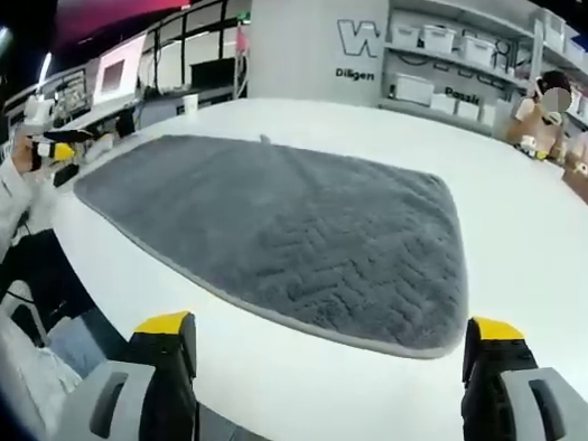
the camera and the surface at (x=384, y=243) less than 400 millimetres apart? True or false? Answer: True
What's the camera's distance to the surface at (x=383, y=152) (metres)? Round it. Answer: 0.45 metres
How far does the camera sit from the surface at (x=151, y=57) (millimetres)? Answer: 3736 millimetres
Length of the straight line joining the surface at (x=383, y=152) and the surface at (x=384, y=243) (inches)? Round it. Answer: 12 inches
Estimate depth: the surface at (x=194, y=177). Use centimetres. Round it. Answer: 35 centimetres
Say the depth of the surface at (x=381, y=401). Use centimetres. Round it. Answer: 11 centimetres
